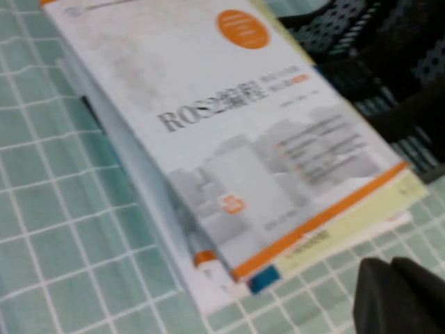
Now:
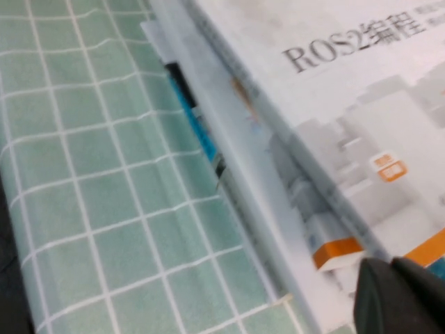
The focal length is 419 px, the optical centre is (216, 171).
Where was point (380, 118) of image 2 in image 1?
[231, 167]
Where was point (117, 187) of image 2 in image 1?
[45, 197]
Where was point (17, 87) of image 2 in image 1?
out of view
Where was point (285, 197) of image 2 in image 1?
[172, 214]
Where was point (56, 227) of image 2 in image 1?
out of view
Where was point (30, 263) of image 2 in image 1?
out of view
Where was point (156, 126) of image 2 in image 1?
[81, 144]
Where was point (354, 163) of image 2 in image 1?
[207, 199]
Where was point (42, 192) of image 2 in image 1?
out of view
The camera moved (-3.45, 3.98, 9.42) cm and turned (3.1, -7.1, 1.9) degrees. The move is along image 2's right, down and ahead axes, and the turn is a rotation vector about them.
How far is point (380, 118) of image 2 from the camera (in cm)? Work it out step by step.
In image 1: (231, 167)
Lens distortion: small
Corrected for the turn = (231, 167) rotated by (-3.1, 7.1, -1.9) degrees = (284, 188)
Disparity in x = 284 - 380 = -96 px
Pixels from centre = 284 - 216 = 68 px
Depth = (focal length * move right - pixels from centre * move ahead) / disparity = (419 * (-3.45) - 68 * 9.42) / (-96) = (-1445.55 - 640.56) / (-96) = -2086.11 / (-96) = 21.7 cm
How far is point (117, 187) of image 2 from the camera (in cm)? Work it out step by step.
In image 1: (45, 197)
Lens distortion: small
Corrected for the turn = (45, 197) rotated by (-3.1, 7.1, -1.9) degrees = (104, 223)
Disparity in y = 223 - 187 = 36 px
Pixels from centre = 223 - 171 = 52 px
Depth = (focal length * move down - pixels from centre * move ahead) / disparity = (419 * 3.98 - 52 * 9.42) / 36 = (1667.62 - 489.84) / 36 = 1177.78 / 36 = 32.7 cm
